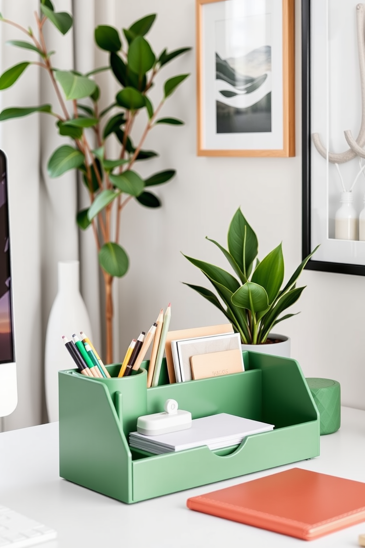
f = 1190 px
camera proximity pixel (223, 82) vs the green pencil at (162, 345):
the green pencil at (162, 345)
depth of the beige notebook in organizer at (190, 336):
147 cm
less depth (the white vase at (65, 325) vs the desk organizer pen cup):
the desk organizer pen cup
